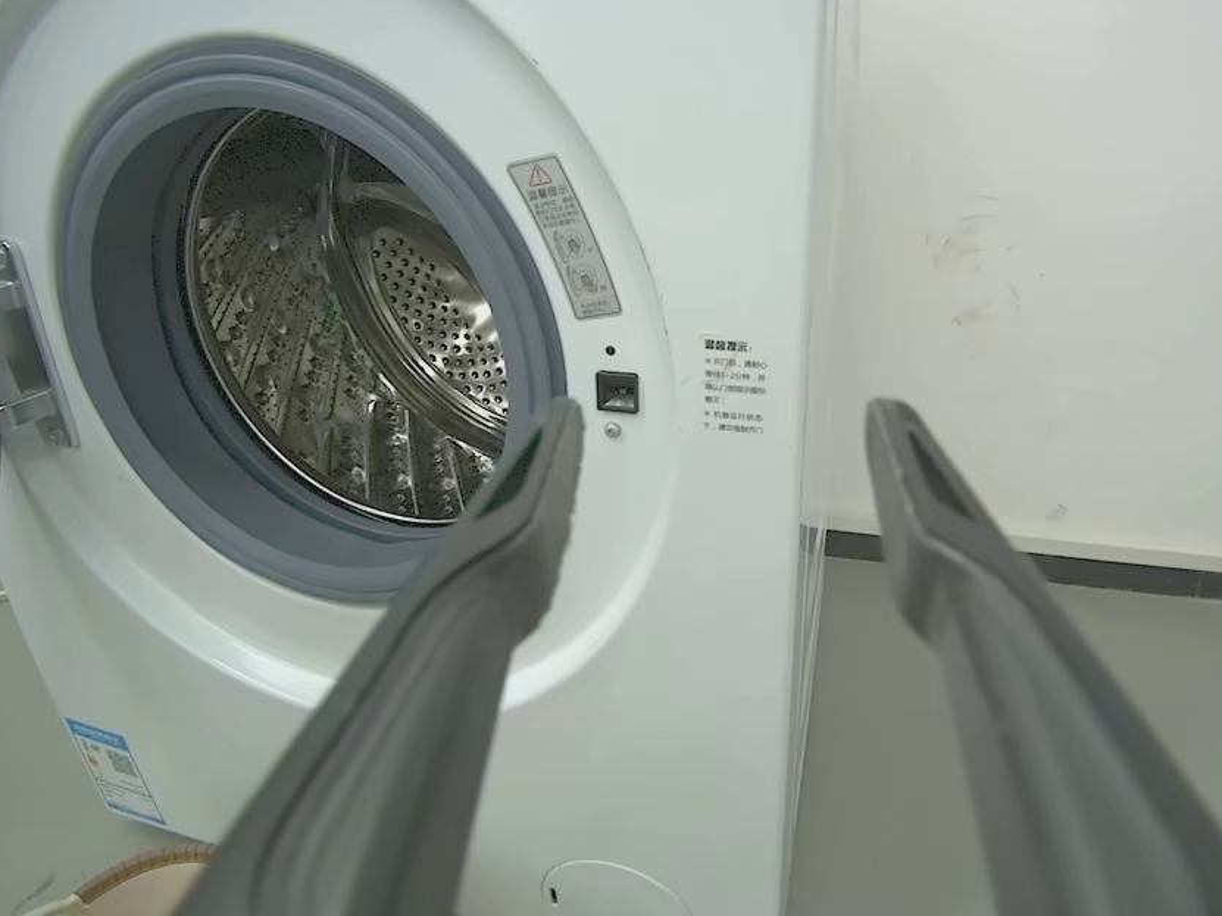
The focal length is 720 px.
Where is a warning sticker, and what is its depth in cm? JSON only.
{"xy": [543, 183], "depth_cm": 34.8}
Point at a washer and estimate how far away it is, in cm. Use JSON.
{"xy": [321, 163], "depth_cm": 75.5}
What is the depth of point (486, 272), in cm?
36.7
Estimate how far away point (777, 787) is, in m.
0.43
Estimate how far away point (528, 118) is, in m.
0.34
